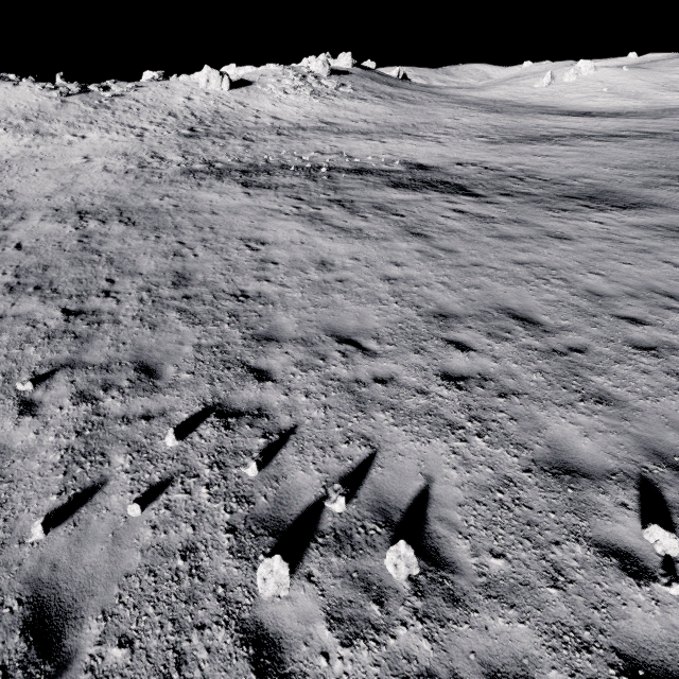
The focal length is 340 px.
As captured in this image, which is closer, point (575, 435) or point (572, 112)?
point (575, 435)

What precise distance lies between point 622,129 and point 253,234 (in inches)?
1443

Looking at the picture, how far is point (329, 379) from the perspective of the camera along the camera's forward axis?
645cm

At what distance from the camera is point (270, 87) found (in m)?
45.5

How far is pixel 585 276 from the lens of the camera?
30.8ft

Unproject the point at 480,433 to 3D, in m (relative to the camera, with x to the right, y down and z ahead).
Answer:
(2.22, 1.48, 5.37)

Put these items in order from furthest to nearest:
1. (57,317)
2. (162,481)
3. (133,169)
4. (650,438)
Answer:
1. (133,169)
2. (57,317)
3. (650,438)
4. (162,481)

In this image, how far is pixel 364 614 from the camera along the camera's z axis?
3588 millimetres

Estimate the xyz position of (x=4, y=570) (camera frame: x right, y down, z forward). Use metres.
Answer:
(-3.97, 2.73, 4.02)

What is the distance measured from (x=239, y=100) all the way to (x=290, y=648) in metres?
50.7

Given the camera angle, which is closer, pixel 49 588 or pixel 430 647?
pixel 430 647

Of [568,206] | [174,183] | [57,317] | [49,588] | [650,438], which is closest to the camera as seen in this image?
[49,588]

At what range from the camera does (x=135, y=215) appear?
1458 cm

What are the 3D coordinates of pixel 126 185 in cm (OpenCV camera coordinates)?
(-1188, -862, 1895)

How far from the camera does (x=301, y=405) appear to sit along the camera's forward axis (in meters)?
5.94

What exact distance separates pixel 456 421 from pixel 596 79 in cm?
8755

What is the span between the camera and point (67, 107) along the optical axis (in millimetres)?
34688

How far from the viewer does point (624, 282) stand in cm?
904

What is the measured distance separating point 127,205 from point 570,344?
1823cm

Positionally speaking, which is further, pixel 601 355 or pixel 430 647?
pixel 601 355

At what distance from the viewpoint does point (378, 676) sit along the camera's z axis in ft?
10.5

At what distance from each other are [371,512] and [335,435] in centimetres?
132

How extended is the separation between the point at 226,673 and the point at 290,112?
46.7 meters
